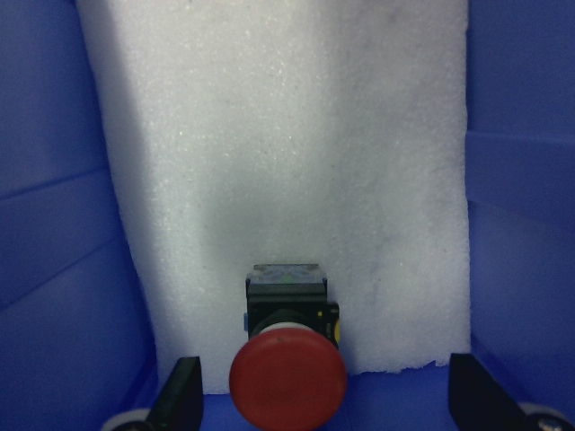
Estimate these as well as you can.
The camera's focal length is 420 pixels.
Taking 10 centimeters as the threshold, is the spot at pixel x=420, y=73 beyond it from the camera? Yes or no?
Yes
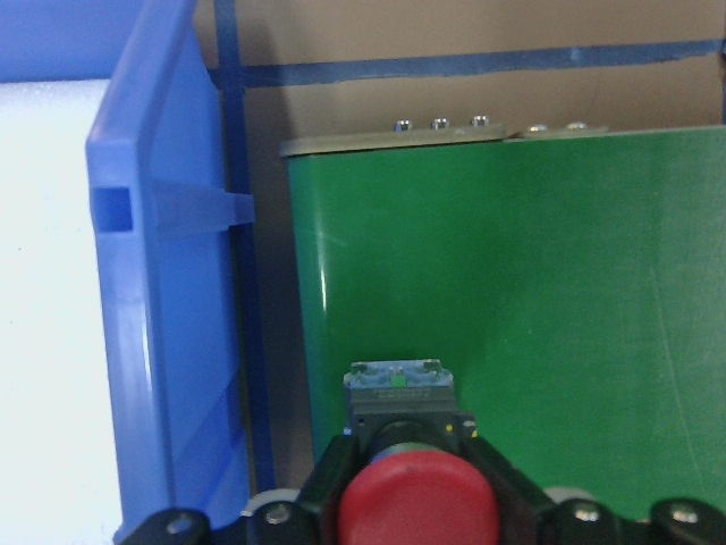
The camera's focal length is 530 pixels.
Taking 21 centimeters as the threshold, is the spot at pixel x=414, y=478 beyond it from the camera? Yes or no?
No
